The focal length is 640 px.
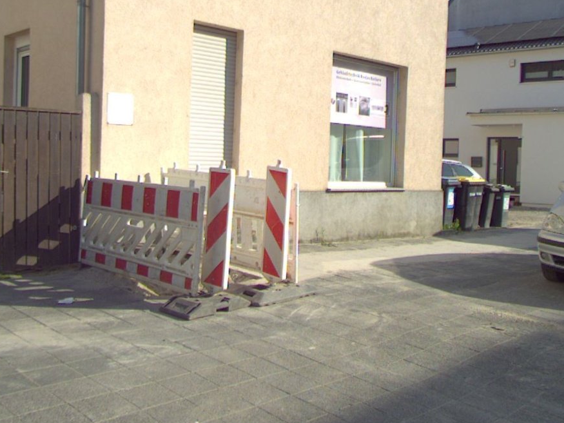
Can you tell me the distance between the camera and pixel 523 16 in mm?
31479

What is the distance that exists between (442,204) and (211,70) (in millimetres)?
5876

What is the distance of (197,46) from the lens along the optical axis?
326 inches

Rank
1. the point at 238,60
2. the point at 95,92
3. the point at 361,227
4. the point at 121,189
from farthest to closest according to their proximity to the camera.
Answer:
the point at 361,227, the point at 238,60, the point at 95,92, the point at 121,189

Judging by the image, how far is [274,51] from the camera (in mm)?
9053

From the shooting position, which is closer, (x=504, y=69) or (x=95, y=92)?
(x=95, y=92)

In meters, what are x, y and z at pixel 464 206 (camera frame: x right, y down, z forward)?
(3.70, -0.12, 13.55)

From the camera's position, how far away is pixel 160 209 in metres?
6.22

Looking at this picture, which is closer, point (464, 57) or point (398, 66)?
point (398, 66)

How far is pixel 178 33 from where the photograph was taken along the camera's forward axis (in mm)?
7877

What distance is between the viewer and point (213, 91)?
8.55 metres

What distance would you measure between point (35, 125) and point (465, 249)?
682cm

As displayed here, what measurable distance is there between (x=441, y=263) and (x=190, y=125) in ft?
12.4

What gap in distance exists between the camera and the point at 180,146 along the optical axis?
8031mm

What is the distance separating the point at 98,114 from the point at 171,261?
1851mm

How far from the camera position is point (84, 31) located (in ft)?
24.2

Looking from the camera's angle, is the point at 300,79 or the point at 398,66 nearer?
the point at 300,79

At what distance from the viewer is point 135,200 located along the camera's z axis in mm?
6566

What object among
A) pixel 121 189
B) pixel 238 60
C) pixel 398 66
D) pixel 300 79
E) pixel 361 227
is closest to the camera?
pixel 121 189

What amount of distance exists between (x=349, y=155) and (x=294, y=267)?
3.87 m

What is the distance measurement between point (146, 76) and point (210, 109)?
116 cm

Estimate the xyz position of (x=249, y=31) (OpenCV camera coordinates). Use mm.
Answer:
(-449, -2393, 8733)

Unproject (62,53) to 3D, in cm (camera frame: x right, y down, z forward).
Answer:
(-282, -195, 789)
